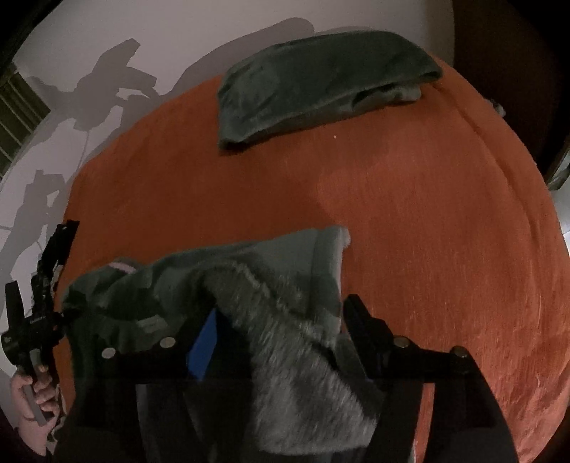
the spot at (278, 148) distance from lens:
11.2 inches
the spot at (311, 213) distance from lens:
9.2 inches
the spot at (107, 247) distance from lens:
13.8 inches
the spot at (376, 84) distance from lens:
8.9 inches
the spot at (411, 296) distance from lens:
6.7 inches
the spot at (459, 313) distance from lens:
5.7 inches
